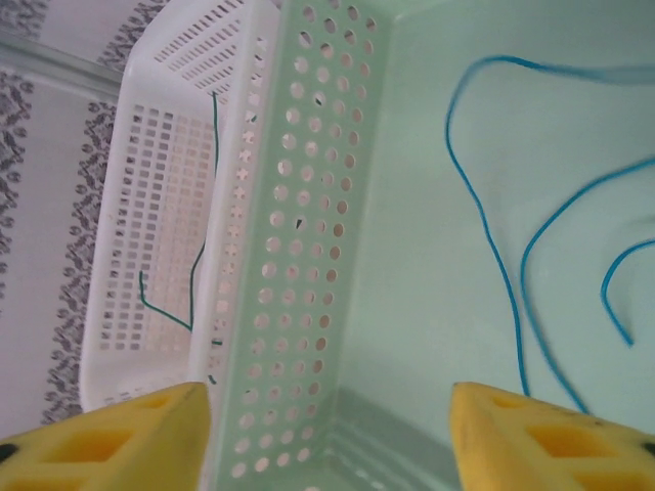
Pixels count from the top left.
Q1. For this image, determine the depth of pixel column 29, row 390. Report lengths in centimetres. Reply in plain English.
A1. Pixel column 29, row 390 sits 55.0 cm from the camera.

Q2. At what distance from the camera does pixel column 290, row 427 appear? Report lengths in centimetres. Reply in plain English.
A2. The distance from the camera to pixel column 290, row 427 is 24.9 cm.

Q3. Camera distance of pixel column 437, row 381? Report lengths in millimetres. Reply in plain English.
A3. Pixel column 437, row 381 sits 214 mm from the camera.

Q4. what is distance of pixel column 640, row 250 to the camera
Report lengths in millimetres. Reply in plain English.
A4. From the lens, pixel column 640, row 250 is about 154 mm away.

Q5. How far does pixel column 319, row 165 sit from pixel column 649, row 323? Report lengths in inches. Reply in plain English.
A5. Measured point to point, pixel column 649, row 323 and pixel column 319, row 165 are 6.8 in apart.

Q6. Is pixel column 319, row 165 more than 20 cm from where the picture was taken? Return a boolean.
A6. True

